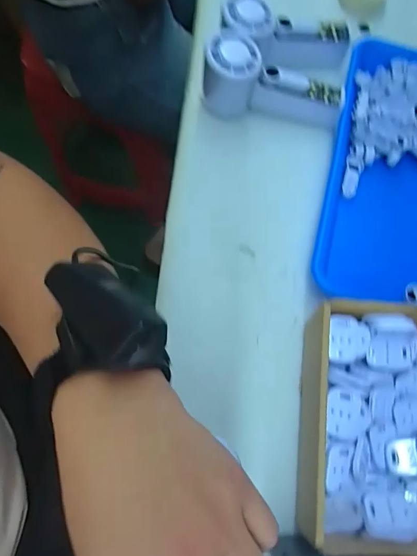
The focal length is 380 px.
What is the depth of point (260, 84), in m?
0.383
